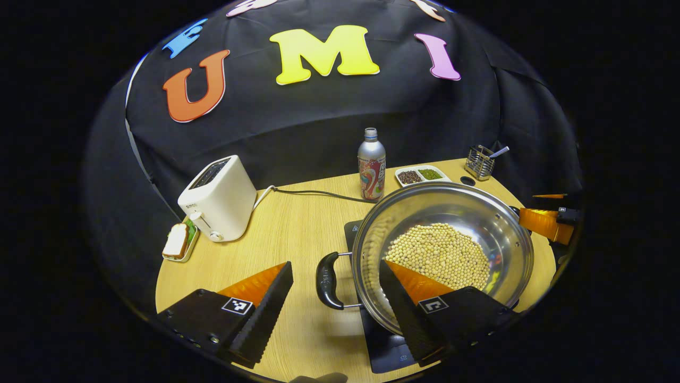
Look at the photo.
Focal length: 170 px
### Going by depth from the camera, is the surface at (281, 246) the nearer one relative to the surface at (289, 74)? Return a boolean.
True

### Need depth of the surface at (244, 156) from the camera.
50.6 cm.

### Okay, how far behind the surface at (355, 314) does the surface at (345, 135) sit?
33.5 cm.

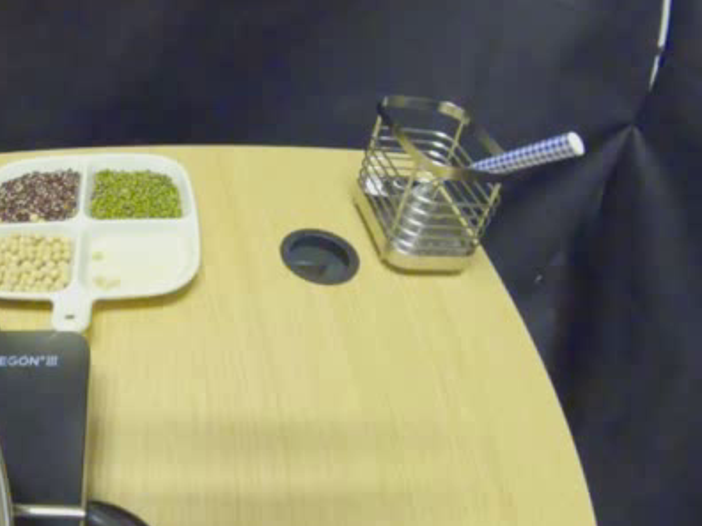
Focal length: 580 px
### Going by depth from the camera, is the surface at (0, 183) the nearer one relative to the surface at (401, 473)? Return a boolean.
False

### Need depth of the surface at (353, 438) from the camera.
29.6 cm.

### Okay, how far behind the surface at (236, 489) does the surface at (117, 68) sit?
25.0 cm.

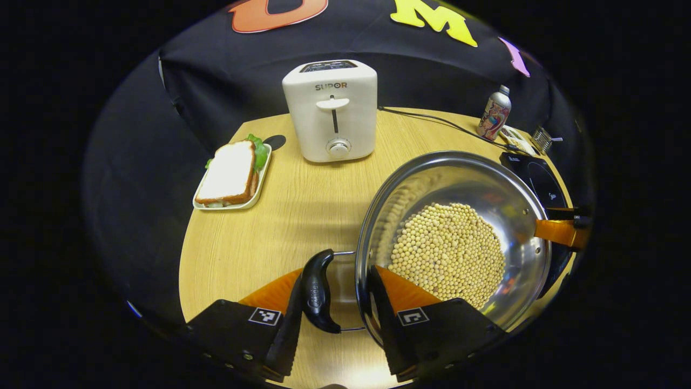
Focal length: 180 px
### Going by depth from the camera, is the surface at (233, 102) the nearer one relative to the surface at (343, 81)? Return a boolean.
False

### Need depth of the surface at (360, 287) from the camera.
10.7 cm.

